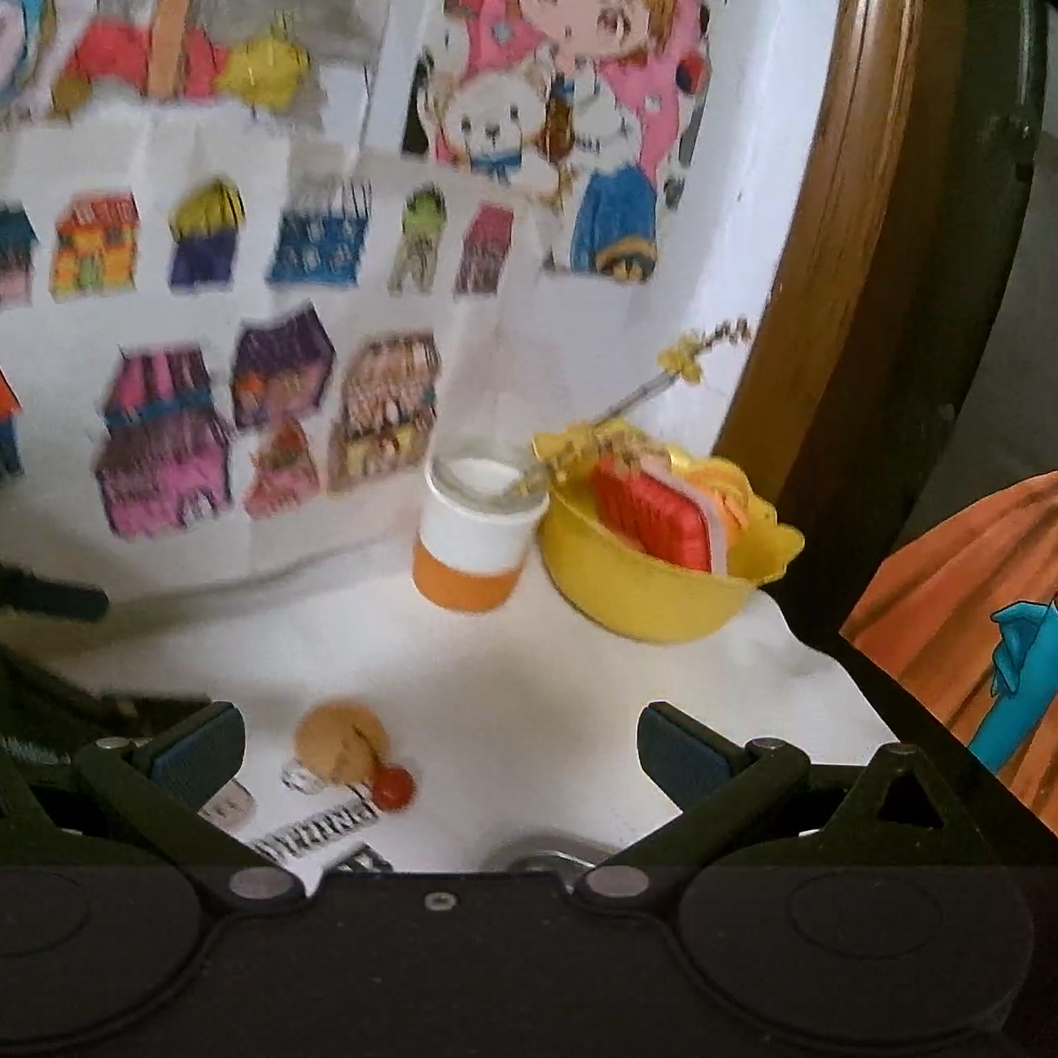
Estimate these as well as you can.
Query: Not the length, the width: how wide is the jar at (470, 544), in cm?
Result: around 8 cm
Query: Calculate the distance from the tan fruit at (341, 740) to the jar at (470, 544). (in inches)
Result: around 6 in
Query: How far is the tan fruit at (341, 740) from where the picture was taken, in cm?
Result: around 29 cm
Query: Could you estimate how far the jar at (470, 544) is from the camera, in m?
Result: around 0.39 m
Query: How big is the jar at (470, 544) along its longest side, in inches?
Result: around 5 in
